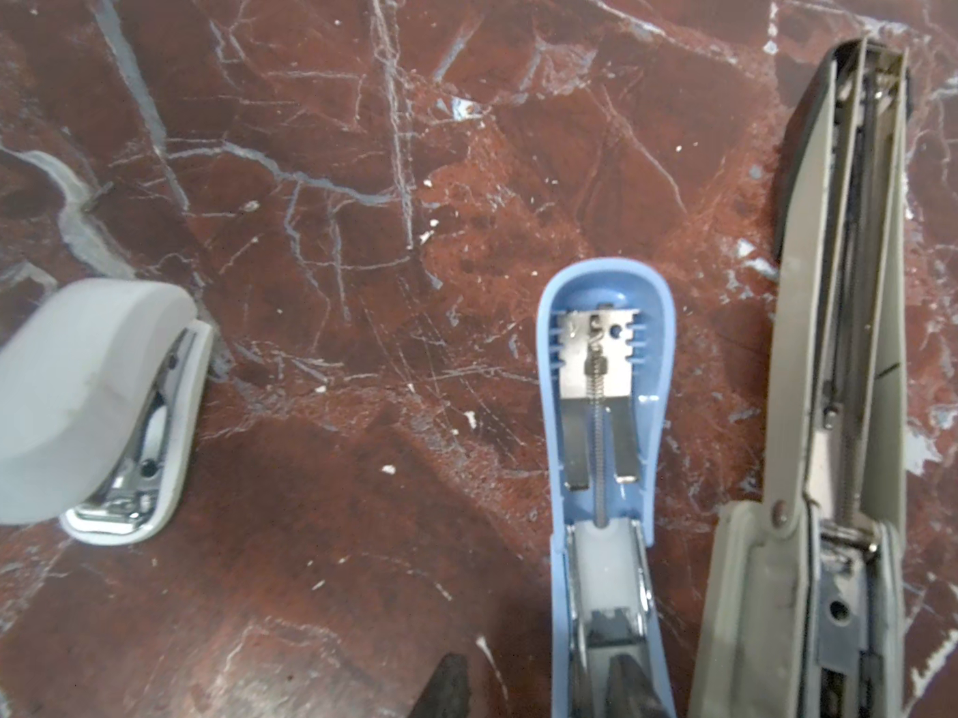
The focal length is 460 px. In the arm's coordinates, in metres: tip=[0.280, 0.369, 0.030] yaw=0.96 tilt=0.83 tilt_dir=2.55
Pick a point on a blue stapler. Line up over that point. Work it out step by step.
Blue stapler: pixel (602, 425)
Where the gripper would land: (528, 663)
Error right in the image ≈ 0.017 m
Error up in the image ≈ 0.047 m
Image right, in the arm's axes = (cos(yaw), sin(yaw)) = (cos(0.96), sin(0.96)) = (0.574, 0.819)
Image up, in the arm's axes = (-sin(yaw), cos(yaw)) = (-0.819, 0.574)
Move = error right * image right + error up * image up = 0.017 * (0.574, 0.819) + 0.047 * (-0.819, 0.574) = (-0.029, 0.041) m
Target = tip + move = (0.280, 0.369) + (-0.029, 0.041) = (0.251, 0.410) m
Distance to move = sqrt((-0.029)^2 + 0.041^2) = 0.050 m
Lined up before the move (within 0.02 m)? 0.050 >= 0.02, so no
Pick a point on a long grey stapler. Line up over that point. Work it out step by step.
Long grey stapler: pixel (836, 354)
Where the gripper would land: (528, 663)
Error right in the image ≈ 0.075 m
Error up in the image ≈ 0.064 m
Image right, in the arm's axes = (cos(yaw), sin(yaw)) = (cos(0.96), sin(0.96)) = (0.574, 0.819)
Image up, in the arm's axes = (-sin(yaw), cos(yaw)) = (-0.819, 0.574)
Move = error right * image right + error up * image up = 0.075 * (0.574, 0.819) + 0.064 * (-0.819, 0.574) = (-0.009, 0.098) m
Target = tip + move = (0.280, 0.369) + (-0.009, 0.098) = (0.271, 0.467) m
Distance to move = sqrt((-0.009)^2 + 0.098^2) = 0.098 m
Lined up before the move (within 0.02 m)? 0.098 >= 0.02, so no
